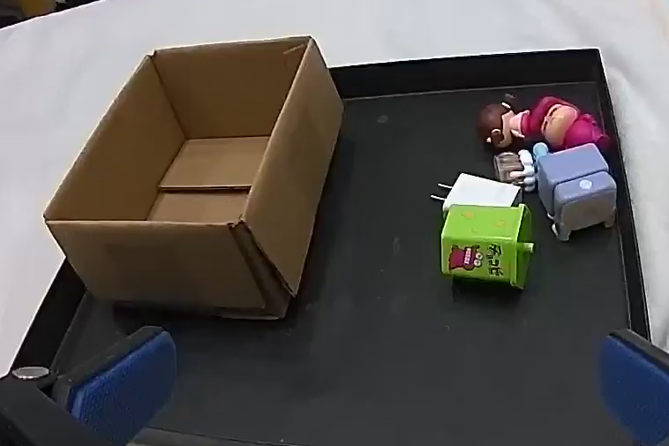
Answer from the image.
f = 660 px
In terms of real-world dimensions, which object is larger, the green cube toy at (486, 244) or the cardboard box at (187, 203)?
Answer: cardboard box
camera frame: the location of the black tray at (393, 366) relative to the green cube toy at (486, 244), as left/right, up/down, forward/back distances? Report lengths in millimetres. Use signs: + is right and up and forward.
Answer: -55, -75, +2
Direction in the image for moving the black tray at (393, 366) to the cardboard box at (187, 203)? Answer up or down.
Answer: up
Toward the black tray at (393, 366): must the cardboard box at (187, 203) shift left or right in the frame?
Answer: right
